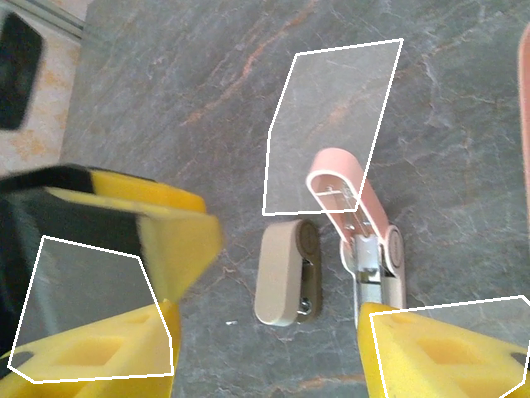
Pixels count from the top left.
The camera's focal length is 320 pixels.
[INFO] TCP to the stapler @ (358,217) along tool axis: 80 mm
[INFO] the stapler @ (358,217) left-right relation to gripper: right
